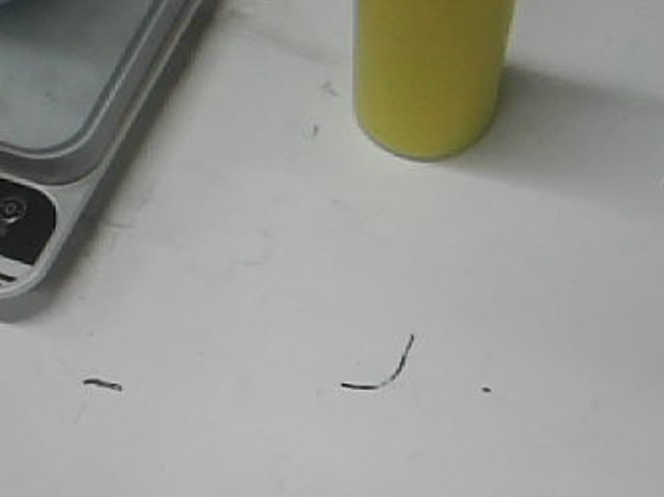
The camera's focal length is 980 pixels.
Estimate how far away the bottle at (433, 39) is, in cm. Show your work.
Physical size ~ 6.1 cm
Opposite edges: (354, 38), (507, 41)
Apparent size = sqrt((507 - 354)**2 + (41 - 38)**2) = 153 px
Distance from the camera = focal length * physical size / apparent size = 980 * 6.1 / 153 = 39.1 cm
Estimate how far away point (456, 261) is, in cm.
40.4
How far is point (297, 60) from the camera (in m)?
0.451
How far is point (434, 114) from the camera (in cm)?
40.8
